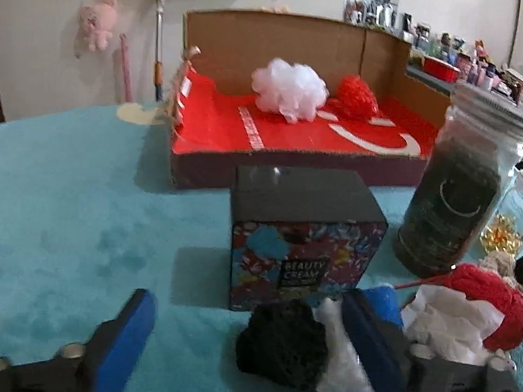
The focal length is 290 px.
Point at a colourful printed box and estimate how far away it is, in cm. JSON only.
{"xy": [308, 230], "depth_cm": 11.4}
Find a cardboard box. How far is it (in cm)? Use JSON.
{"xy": [245, 133], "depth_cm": 31.7}
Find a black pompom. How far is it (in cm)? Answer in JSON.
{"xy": [282, 346], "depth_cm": 10.4}
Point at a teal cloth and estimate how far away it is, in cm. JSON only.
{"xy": [62, 215], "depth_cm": 20.0}
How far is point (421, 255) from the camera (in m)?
0.17
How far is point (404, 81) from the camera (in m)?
0.40
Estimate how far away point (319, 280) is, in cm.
13.8
